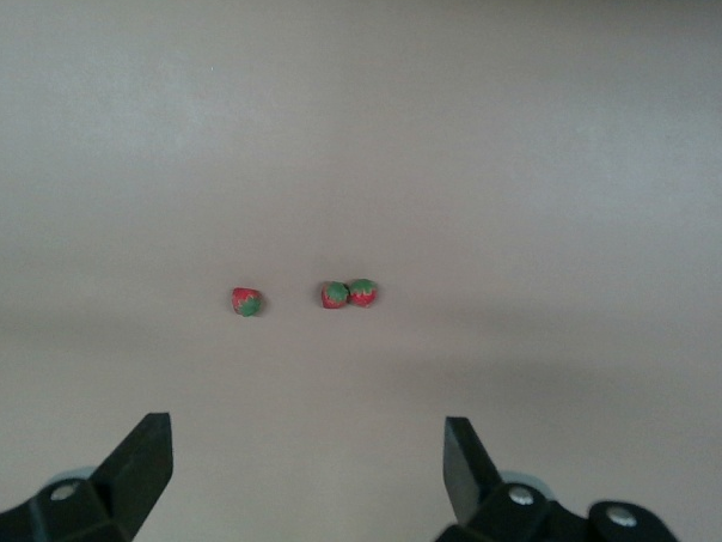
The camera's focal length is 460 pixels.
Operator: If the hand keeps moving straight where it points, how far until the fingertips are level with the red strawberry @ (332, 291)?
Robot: 0.379 m
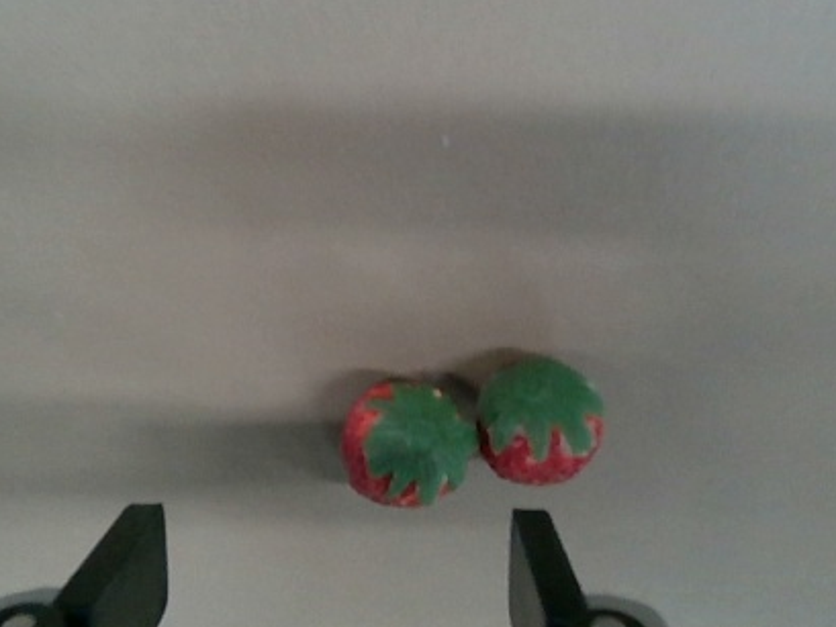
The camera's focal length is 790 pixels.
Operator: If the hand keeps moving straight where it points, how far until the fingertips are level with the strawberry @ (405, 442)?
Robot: 0.020 m
